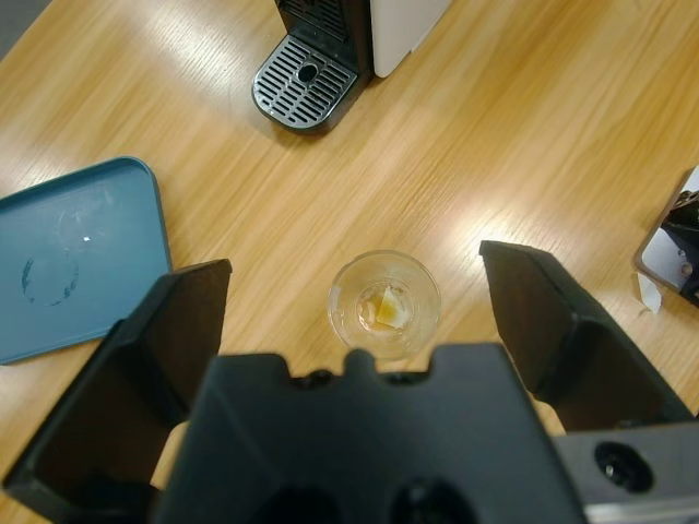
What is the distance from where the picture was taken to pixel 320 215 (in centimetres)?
29.8

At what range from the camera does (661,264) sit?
255mm

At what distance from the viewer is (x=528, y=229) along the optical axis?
10.94 inches

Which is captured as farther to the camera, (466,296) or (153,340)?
(466,296)

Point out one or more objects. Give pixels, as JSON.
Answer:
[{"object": "glass", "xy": [383, 305]}]

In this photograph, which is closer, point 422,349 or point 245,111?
point 422,349

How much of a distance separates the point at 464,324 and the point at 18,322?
17.00 inches

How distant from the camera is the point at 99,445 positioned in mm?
67

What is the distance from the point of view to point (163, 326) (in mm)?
85

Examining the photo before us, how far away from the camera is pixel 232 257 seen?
30.1 cm

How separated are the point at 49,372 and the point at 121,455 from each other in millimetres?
337

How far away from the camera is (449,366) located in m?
0.06

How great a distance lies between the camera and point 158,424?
0.09 m

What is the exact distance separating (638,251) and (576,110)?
0.14 m

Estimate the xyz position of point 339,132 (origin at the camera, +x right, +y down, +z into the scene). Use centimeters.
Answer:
(-1.7, -14.3, 30.7)

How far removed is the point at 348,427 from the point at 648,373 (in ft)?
0.20

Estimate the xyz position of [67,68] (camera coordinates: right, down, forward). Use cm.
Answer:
(-32.5, -24.1, 35.0)

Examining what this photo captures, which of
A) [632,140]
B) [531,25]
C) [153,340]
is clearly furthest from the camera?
[531,25]
